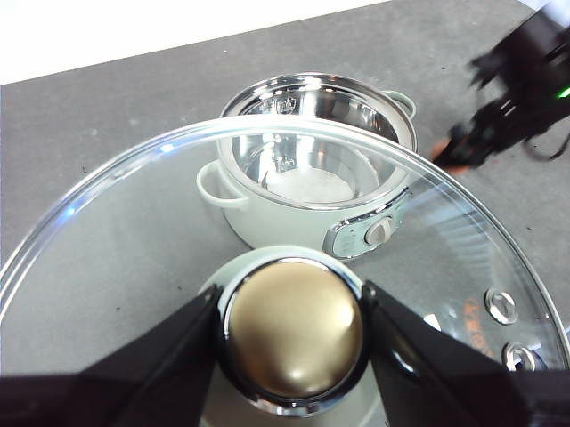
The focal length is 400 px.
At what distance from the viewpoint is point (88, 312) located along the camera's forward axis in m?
0.473

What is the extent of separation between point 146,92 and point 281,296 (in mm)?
709

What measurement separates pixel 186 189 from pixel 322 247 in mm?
245

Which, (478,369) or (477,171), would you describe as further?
(477,171)

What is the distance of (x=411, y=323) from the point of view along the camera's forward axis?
9.9cm

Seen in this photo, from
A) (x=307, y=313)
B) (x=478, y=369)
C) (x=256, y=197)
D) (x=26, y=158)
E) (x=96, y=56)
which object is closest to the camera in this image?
(x=478, y=369)

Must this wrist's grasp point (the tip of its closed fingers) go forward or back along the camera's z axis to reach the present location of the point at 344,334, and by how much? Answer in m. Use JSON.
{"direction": "back", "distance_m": 0.028}

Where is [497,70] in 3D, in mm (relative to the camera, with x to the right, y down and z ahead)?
(222, -155, 438)

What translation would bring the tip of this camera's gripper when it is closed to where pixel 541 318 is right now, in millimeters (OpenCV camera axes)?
(136, 30, 88)

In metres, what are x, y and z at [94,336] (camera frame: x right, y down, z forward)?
(-0.221, 0.138, 0.456)

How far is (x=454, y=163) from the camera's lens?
539 millimetres

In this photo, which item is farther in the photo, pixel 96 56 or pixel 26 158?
pixel 96 56

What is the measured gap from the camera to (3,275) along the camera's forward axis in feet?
0.591

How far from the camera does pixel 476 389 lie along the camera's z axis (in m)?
0.065

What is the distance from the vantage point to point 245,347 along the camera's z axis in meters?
0.104

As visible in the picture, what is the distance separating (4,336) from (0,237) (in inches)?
5.70

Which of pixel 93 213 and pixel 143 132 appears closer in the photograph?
pixel 93 213

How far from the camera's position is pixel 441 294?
19.81 inches

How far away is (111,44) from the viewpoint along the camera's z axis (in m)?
0.758

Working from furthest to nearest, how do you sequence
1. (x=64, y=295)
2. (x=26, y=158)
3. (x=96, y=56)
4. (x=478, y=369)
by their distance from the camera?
(x=96, y=56)
(x=26, y=158)
(x=64, y=295)
(x=478, y=369)

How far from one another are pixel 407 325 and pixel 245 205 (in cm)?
35.6

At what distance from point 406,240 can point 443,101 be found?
33.0 centimetres

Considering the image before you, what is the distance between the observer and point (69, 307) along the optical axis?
475 millimetres

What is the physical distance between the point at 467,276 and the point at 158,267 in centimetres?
39.3

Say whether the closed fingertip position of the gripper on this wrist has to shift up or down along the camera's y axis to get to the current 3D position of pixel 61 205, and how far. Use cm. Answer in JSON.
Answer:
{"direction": "up", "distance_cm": 3.1}

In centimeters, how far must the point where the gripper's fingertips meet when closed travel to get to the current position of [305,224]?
29.5

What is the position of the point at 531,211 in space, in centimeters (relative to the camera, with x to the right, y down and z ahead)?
(34.7, -0.4, 59.0)
